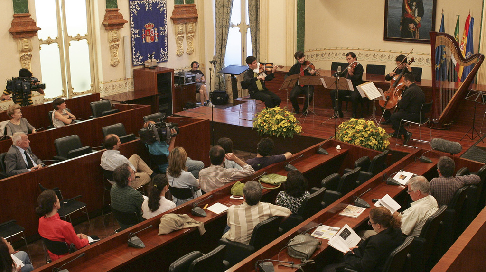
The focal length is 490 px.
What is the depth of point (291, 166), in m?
5.816
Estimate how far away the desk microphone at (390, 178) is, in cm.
543.8
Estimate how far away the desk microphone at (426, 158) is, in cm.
612.9
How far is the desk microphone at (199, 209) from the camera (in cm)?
462.9
